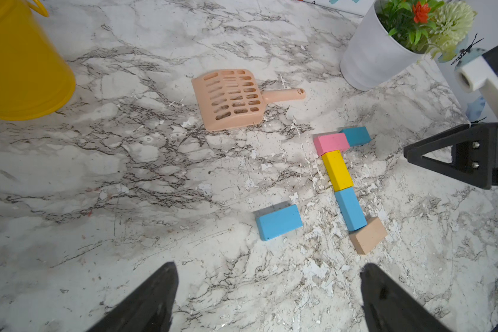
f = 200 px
Input: Could you tell me whether the skewed tan wooden block at x=370, y=235 would fit into a gap 0.83 inches wide? (Y/N)
Output: N.
